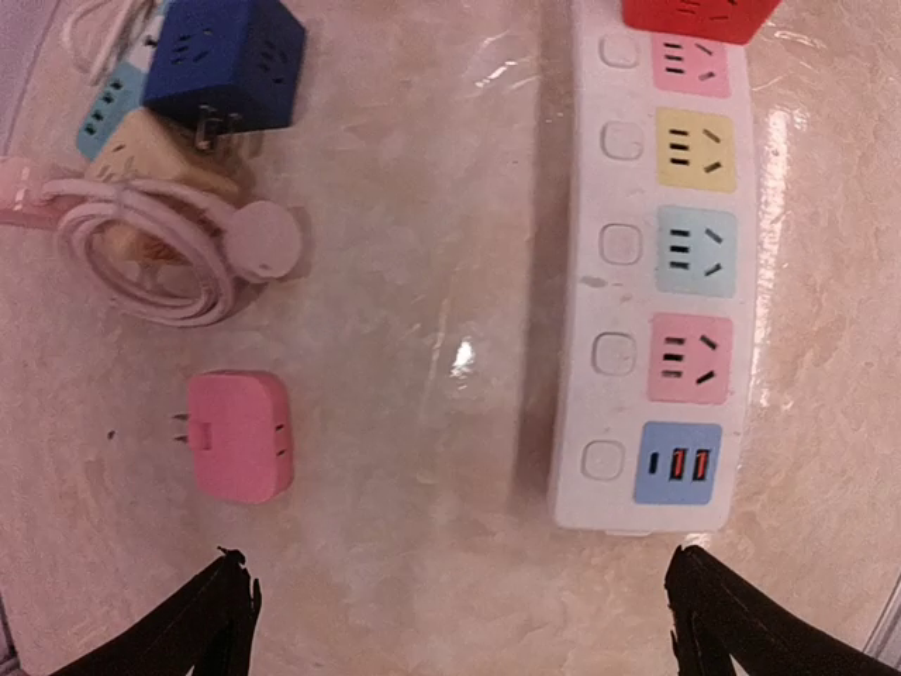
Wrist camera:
Prompt: Can you tell me whether the pink charger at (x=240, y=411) or the yellow plug at (x=145, y=148) is farther from the gripper's fingertips?
Response: the yellow plug

Prompt: left or right: which way does the yellow plug at (x=145, y=148) go to reach the red cube at (x=721, y=21)?
Response: right

Prompt: Looking at this wrist camera image, in which direction, left or right, would the blue cube plug at (x=230, y=55) have to be shifted to sit in line with the gripper?
Response: right

Prompt: Is the blue cube plug at (x=230, y=55) down or up from the pink charger, going by the image?
Response: up

Prompt: Which vertical direction in the image should the gripper move in to avoid contact with the red cube at (x=721, y=21)?
Response: down

